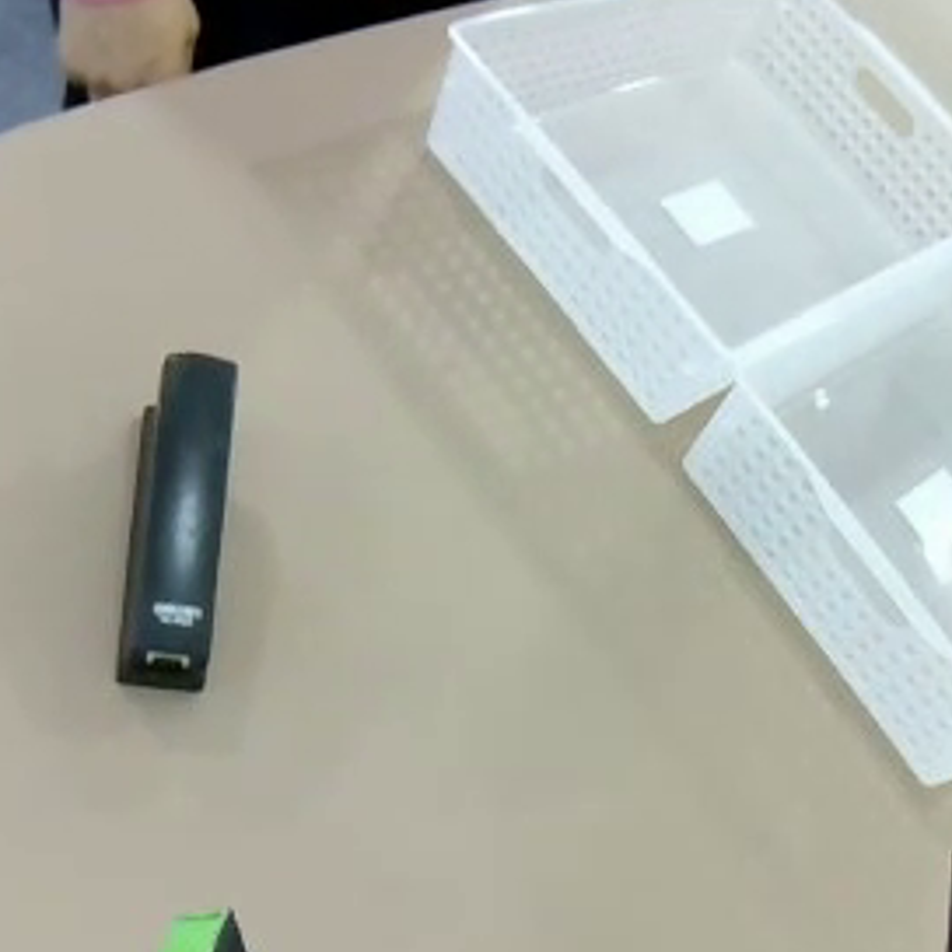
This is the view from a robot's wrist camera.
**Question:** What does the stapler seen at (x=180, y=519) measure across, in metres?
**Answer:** Somewhere near 0.031 m.

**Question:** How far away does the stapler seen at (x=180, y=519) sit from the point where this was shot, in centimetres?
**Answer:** Its depth is about 43.4 cm.

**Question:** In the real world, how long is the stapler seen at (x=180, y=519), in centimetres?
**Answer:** About 12.1 cm, I think.

